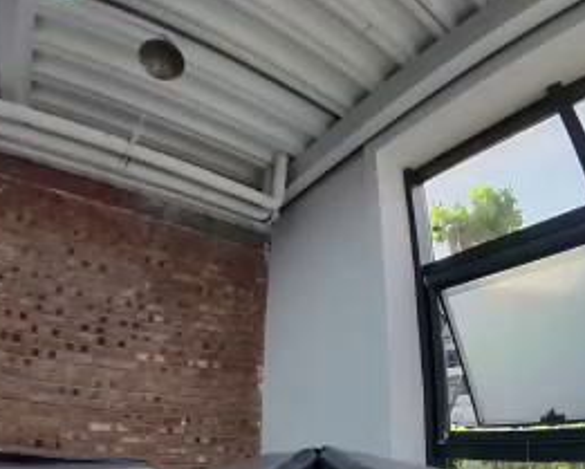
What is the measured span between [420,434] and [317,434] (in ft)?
1.807

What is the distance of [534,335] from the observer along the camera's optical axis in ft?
4.162

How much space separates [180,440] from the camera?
170.3 cm

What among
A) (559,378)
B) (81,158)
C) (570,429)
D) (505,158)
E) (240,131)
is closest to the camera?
(570,429)

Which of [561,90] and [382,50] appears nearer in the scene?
[561,90]

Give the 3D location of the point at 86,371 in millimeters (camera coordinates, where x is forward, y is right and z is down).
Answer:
(1598, -1124, 700)

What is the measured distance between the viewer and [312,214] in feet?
7.331

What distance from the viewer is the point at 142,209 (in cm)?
214.4

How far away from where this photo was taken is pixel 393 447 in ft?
3.801

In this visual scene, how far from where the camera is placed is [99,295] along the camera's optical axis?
1800mm

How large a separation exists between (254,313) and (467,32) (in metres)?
2.064

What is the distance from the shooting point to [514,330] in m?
1.343

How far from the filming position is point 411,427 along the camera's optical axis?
1257mm

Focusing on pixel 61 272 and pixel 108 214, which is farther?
pixel 108 214

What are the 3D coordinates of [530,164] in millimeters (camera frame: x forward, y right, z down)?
(1407, 1124, -364)

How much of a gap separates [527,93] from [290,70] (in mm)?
1201

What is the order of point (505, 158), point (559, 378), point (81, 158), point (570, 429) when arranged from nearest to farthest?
point (570, 429), point (559, 378), point (505, 158), point (81, 158)

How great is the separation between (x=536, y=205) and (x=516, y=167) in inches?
9.67

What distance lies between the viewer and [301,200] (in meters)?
2.422

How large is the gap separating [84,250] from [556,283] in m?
2.439

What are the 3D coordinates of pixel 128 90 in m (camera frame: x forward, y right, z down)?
(1.893, -0.968, -0.861)

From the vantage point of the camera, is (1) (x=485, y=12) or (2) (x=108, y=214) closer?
(1) (x=485, y=12)

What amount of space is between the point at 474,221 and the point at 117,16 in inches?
79.24
